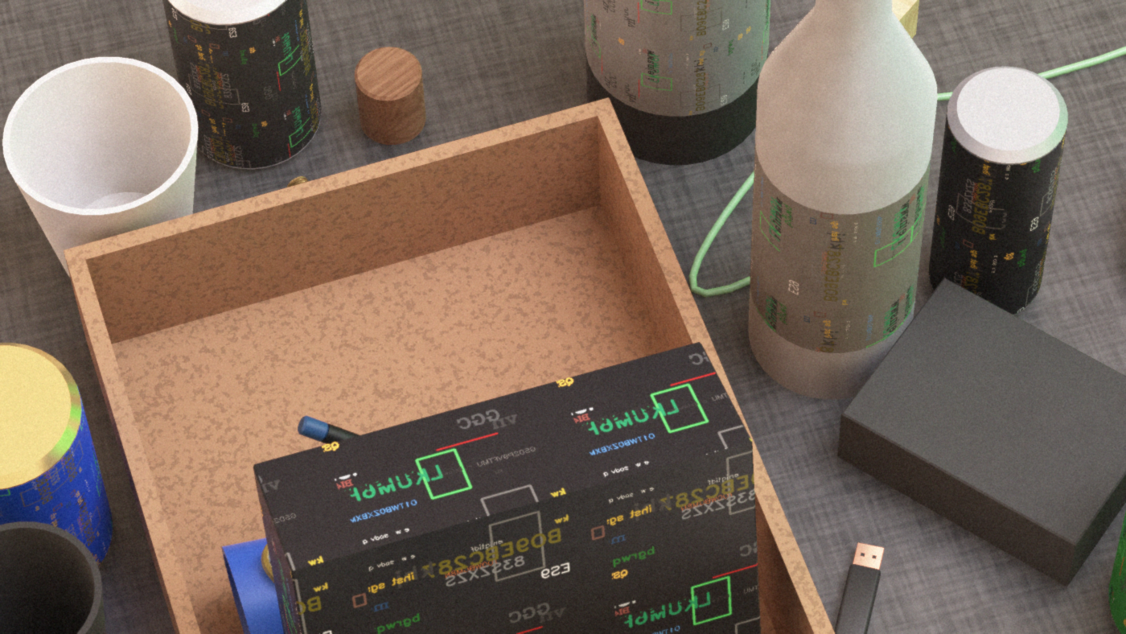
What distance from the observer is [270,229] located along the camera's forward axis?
159.9 centimetres

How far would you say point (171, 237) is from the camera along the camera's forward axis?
1.579 m

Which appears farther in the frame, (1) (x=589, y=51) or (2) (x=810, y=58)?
(1) (x=589, y=51)

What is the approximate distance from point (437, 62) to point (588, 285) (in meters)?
0.154

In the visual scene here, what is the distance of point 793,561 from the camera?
1478 millimetres

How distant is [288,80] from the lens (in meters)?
1.640

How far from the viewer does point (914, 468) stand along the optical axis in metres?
1.557

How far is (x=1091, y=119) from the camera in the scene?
5.555 feet

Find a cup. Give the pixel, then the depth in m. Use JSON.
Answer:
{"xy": [102, 150], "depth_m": 1.655}

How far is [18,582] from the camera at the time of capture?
1.482 m

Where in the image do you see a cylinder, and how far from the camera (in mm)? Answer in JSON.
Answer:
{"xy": [390, 96], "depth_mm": 1662}

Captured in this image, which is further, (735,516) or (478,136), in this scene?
(478,136)

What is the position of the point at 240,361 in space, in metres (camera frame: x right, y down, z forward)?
(-0.151, 0.021, 1.625)

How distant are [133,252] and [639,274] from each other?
234 millimetres

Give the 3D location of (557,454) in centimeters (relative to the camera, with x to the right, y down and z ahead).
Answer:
(-0.2, 5.5, 137.9)

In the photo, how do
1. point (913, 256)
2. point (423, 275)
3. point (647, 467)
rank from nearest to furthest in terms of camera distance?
point (647, 467) < point (913, 256) < point (423, 275)

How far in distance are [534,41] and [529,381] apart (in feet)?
0.658

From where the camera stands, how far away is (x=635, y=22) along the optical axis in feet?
5.242

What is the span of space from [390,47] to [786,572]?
1.178 ft
